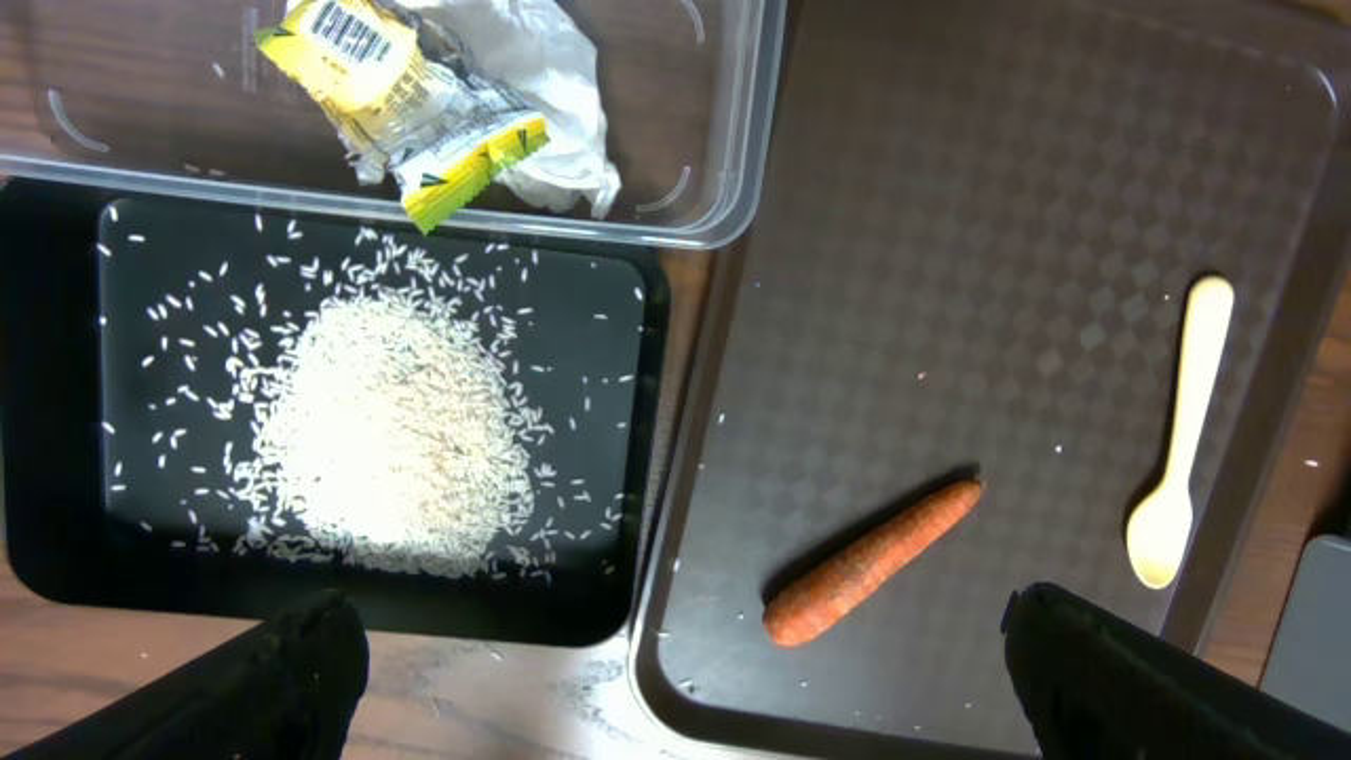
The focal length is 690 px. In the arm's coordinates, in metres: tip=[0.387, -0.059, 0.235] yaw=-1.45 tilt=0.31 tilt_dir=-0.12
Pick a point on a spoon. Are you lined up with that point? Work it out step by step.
Spoon: at (1162, 518)
Going straight down, the gripper lands at: (640, 374)
Gap right in the image ≈ 0.273 m
Gap up in the image ≈ -0.075 m
Image right, in the arm's axes = (cos(yaw), sin(yaw)) = (cos(-1.45), sin(-1.45)) = (0.121, -0.993)
Image up, in the arm's axes = (-sin(yaw), cos(yaw)) = (0.993, 0.121)
Move = gap right · image right + gap up · image up = 0.273 · (0.121, -0.993) + (-0.075) · (0.993, 0.121) = (-0.041, -0.280) m
Goal = tip + move = (0.387, -0.059) + (-0.041, -0.280) = (0.346, -0.339) m
Distance to move = √((-0.041)² + (-0.280)²) = 0.283 m
Lined up (within 0.02 m)? 0.283 ≥ 0.02, so no
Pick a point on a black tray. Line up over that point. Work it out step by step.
Black tray: at (1048, 155)
Going straight down, the gripper lands at: (640, 374)
Gap right in the image ≈ 0.196 m
Gap up in the image ≈ 0.106 m
Image right, in the arm's axes = (cos(yaw), sin(yaw)) = (cos(-1.45), sin(-1.45)) = (0.121, -0.993)
Image up, in the arm's axes = (-sin(yaw), cos(yaw)) = (0.993, 0.121)
Move = gap right · image right + gap up · image up = 0.196 · (0.121, -0.993) + 0.106 · (0.993, 0.121) = (0.129, -0.182) m
Goal = tip + move = (0.387, -0.059) + (0.129, -0.182) = (0.516, -0.241) m
Distance to move = √(0.129² + (-0.182)²) = 0.223 m
Already lined up (within 0.02 m)? 0.223 ≥ 0.02, so no
